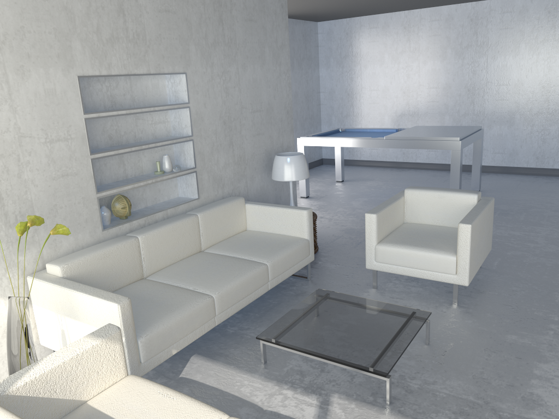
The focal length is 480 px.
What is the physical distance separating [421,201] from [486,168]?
4157mm

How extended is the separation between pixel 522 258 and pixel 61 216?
11.8 feet

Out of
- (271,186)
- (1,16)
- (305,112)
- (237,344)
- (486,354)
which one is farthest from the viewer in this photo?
(305,112)

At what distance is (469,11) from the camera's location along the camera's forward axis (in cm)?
707

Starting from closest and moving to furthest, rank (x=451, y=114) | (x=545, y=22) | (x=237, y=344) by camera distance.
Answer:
(x=237, y=344), (x=545, y=22), (x=451, y=114)

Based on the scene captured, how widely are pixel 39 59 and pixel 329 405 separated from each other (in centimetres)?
244

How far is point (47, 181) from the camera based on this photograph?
283cm

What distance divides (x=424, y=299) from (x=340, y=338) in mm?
1080

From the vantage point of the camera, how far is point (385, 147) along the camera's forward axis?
227 inches

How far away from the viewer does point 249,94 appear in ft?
14.2

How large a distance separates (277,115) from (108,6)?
6.63 ft

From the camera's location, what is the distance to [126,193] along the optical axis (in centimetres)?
358

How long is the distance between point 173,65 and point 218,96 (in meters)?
0.54

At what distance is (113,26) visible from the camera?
3.10 m

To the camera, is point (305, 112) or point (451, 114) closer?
point (451, 114)

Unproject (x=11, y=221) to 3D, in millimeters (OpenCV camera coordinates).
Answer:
(-1481, 68, 2671)

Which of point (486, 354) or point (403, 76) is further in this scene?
point (403, 76)

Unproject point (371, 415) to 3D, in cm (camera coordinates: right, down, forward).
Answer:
(44, 99, 232)

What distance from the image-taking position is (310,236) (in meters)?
3.82

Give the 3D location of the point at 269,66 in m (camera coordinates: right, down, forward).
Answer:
(-0.09, -1.35, 4.56)

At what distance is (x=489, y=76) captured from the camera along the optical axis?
7132 mm

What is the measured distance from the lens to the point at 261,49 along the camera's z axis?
14.5 feet

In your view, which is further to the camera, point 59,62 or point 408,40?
point 408,40
